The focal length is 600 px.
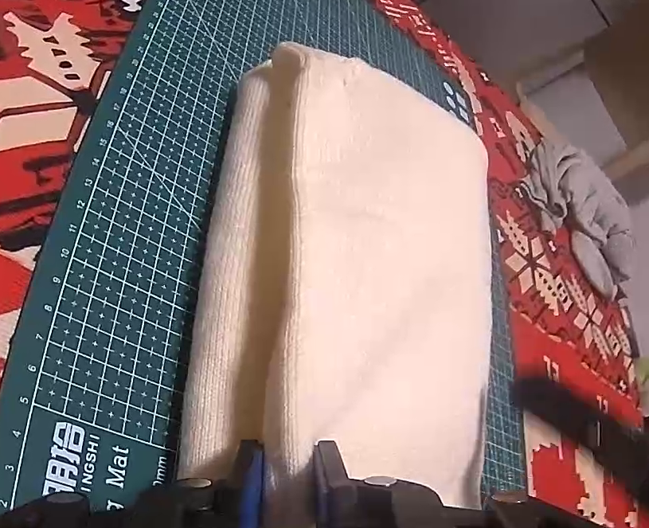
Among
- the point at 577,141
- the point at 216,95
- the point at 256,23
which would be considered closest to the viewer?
the point at 216,95

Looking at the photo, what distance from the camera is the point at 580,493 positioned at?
394 mm

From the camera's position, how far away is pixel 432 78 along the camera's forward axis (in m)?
0.492

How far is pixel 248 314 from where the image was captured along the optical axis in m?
0.183

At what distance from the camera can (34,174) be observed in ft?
0.600

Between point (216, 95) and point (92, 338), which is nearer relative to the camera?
point (92, 338)

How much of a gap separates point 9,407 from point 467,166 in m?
0.208

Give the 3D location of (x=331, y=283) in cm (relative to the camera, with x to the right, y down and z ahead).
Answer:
(0.2, 0.6, 18.6)

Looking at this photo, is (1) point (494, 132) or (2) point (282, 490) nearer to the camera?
(2) point (282, 490)

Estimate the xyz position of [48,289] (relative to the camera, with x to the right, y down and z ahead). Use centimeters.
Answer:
(-8.5, 0.7, 16.9)

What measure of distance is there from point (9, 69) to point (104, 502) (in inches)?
6.19

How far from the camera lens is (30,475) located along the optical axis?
142 mm

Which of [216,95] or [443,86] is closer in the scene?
[216,95]

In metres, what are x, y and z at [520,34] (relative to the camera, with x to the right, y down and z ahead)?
(0.608, -0.718, 1.675)

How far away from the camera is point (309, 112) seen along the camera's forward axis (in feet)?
0.707

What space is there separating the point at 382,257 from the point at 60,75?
0.466 feet

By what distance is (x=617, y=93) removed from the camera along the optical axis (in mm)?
805

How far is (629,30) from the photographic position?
2.708 ft

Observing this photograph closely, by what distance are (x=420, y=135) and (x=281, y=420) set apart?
145 millimetres

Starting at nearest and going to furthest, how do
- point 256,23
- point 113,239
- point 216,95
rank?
point 113,239 < point 216,95 < point 256,23

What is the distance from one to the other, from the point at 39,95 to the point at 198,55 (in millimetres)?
96

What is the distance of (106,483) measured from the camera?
158 mm

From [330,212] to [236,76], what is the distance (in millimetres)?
126
